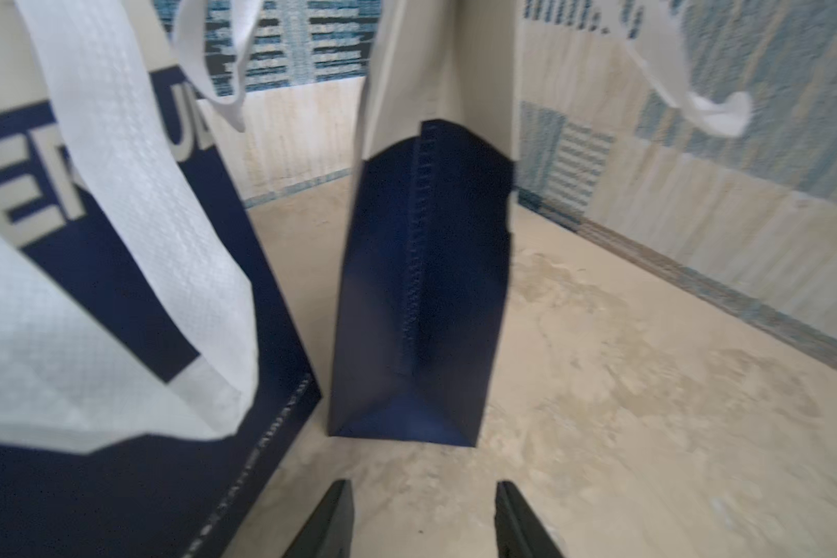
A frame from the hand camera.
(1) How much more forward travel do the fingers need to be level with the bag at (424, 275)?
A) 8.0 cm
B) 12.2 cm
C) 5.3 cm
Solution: A
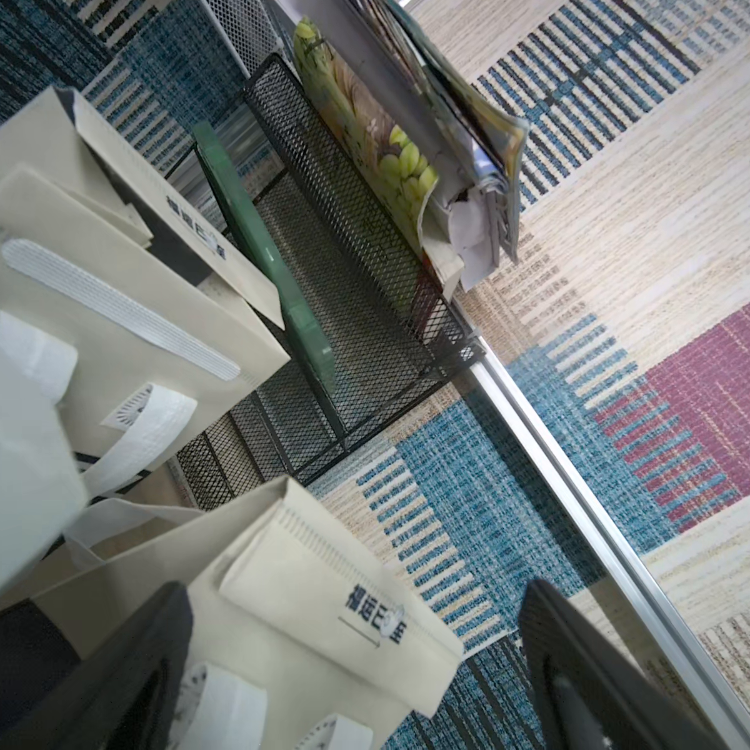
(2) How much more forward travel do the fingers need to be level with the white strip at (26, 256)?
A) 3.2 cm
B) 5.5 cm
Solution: B
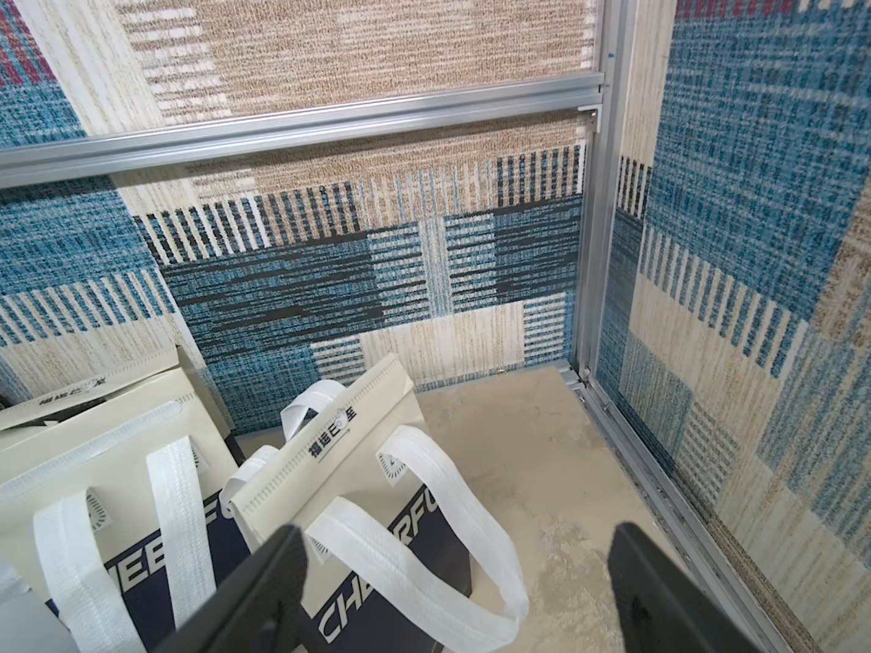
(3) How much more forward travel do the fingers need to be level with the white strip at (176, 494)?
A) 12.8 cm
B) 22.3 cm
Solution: A
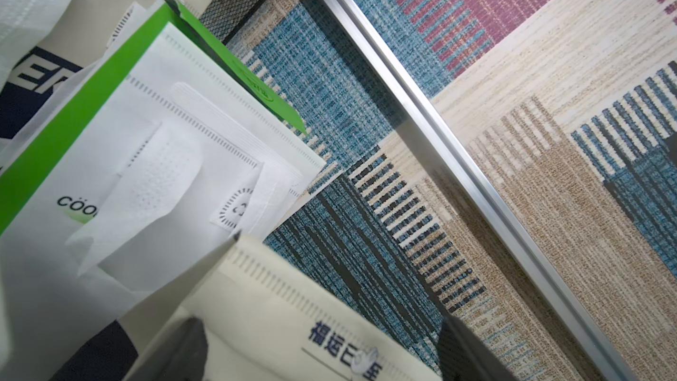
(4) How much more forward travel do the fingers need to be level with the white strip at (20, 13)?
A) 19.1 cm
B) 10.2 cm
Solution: B
